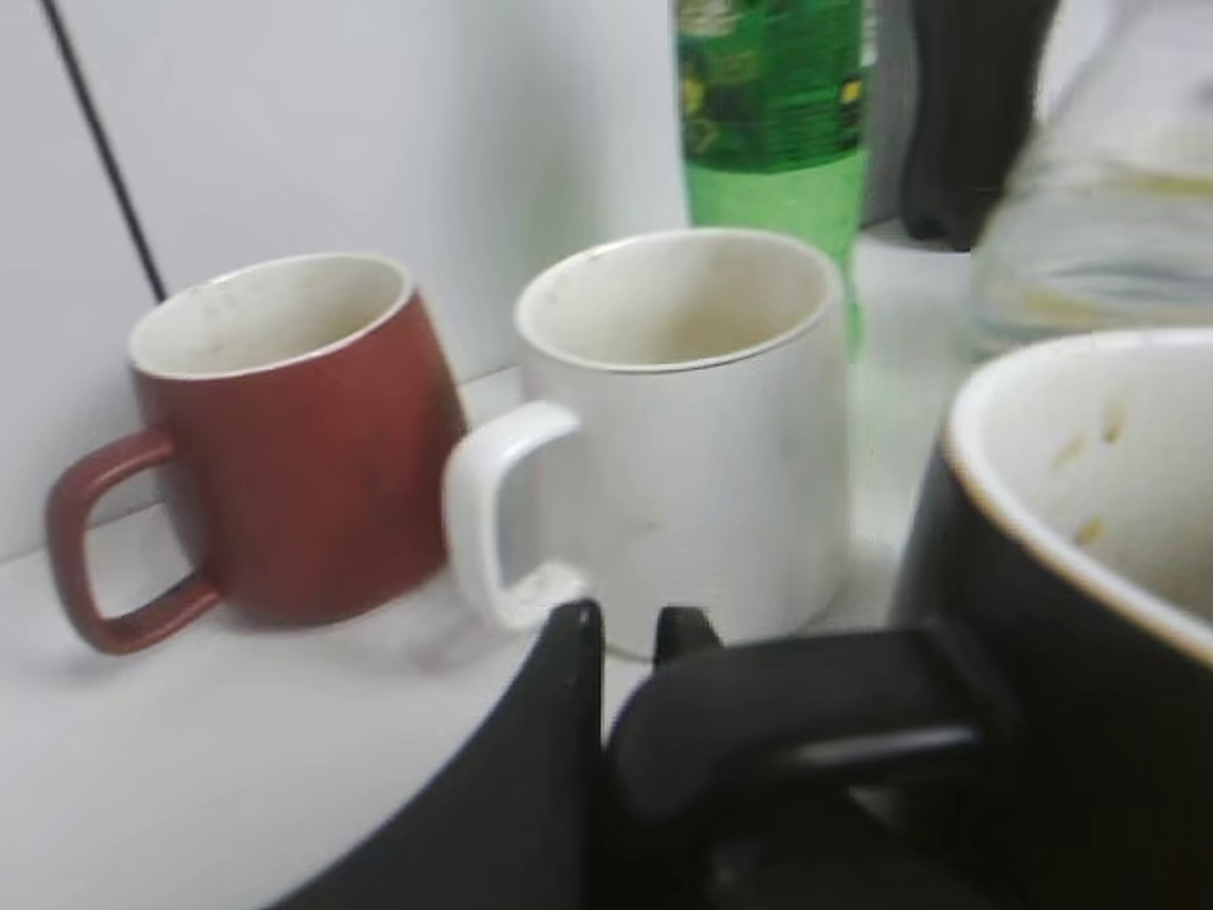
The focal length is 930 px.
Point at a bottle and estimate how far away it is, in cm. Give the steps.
Position in the image: (772, 71)
Edges: (687, 175), (863, 175)
Apparent size = 863 - 687 = 176 px
Real size: about 5.4 cm
Depth = focal length * real size / apparent size = 930 * 5.4 / 176 = 28.5 cm
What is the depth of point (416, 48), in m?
0.330
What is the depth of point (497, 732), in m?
0.086
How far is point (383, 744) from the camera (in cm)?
22.9
